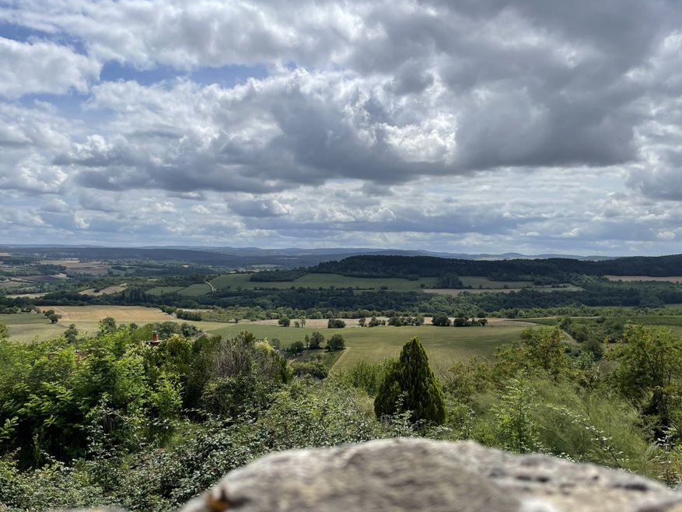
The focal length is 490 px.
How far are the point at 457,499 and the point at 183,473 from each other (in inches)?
410

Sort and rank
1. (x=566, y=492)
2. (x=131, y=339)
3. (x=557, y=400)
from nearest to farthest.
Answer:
(x=566, y=492) < (x=557, y=400) < (x=131, y=339)

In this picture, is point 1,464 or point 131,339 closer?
point 1,464

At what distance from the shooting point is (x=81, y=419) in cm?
1653

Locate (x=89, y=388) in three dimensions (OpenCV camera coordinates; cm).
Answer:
(-859, 455, 1661)

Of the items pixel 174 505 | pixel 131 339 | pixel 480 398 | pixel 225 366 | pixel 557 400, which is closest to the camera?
pixel 174 505

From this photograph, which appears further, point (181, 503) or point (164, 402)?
point (164, 402)

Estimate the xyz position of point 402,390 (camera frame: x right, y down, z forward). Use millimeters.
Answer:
(2609, 5730, 20533)

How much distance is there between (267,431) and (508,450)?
621 centimetres

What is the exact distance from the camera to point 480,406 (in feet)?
70.5

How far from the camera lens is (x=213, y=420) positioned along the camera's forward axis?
44.9 feet

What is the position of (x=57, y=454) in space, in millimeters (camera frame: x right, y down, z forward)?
(-9365, 6601, 16099)

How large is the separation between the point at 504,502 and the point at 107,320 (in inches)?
1138

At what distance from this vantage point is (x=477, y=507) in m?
1.82

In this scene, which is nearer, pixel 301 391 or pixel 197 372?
pixel 301 391

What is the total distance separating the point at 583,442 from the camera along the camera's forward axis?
13365 millimetres

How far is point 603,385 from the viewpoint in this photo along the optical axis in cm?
2657

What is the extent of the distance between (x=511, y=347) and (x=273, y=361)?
18.4 meters

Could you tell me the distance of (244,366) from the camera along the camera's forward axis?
1029 inches

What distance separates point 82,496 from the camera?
32.8ft

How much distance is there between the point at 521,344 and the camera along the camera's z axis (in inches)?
1613

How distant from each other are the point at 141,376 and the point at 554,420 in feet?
48.2

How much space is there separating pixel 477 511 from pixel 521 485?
0.31 metres
